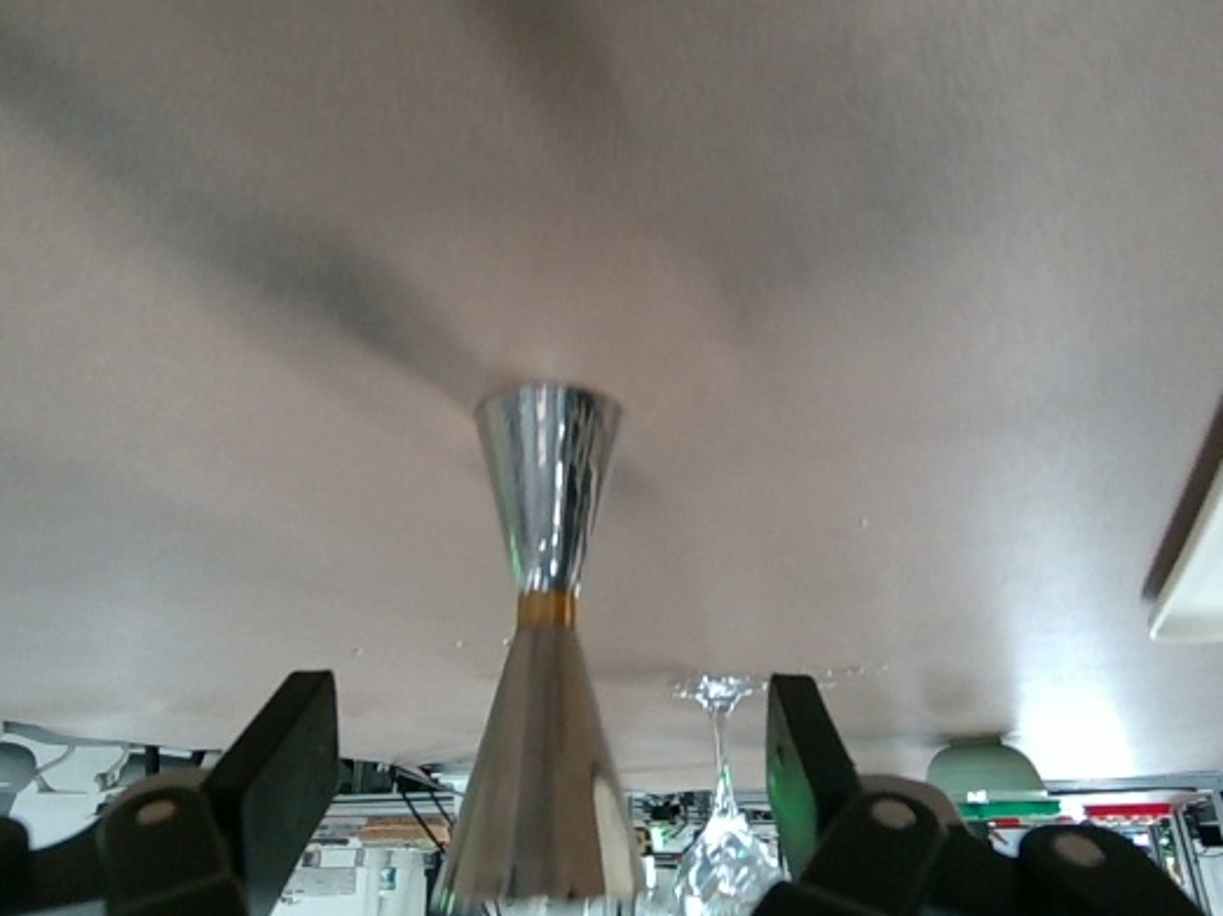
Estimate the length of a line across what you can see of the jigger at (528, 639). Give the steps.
Real span ≈ 11.6 cm
Edges: (516, 385), (541, 898)
Span in the image = √((541 − 516)² + (898 − 385)²) = 514 px
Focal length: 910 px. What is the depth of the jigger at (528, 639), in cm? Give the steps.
Depth = focal length × real span ÷ span in the image = 910 × 11.6 ÷ 514 = 20.5 cm
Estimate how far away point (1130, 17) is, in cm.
12.9
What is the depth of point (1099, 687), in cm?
69.1
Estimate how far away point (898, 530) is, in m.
0.339
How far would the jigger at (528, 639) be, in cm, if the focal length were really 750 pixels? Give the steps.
Depth = focal length × real span ÷ span in the image = 750 × 11.6 ÷ 514 = 16.9 cm
